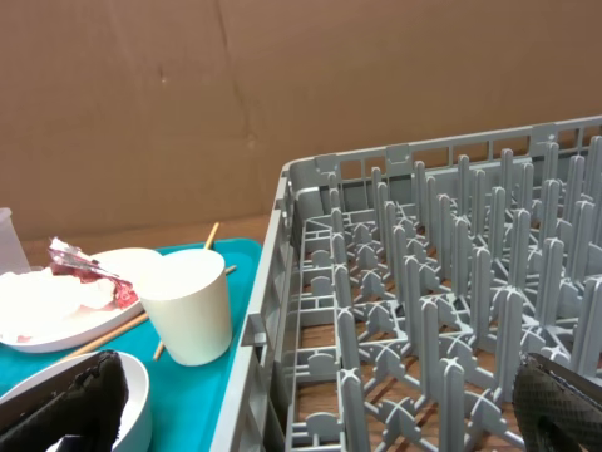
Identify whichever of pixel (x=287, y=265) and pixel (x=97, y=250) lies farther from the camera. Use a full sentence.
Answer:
Between pixel (x=287, y=265) and pixel (x=97, y=250), the more distant from the lens is pixel (x=97, y=250).
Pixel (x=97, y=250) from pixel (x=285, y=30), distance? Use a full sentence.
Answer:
The actual distance between pixel (x=97, y=250) and pixel (x=285, y=30) is close to 17.1 inches.
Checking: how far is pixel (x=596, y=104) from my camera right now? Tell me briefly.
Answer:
By my estimate, pixel (x=596, y=104) is 21.2 inches from the camera.
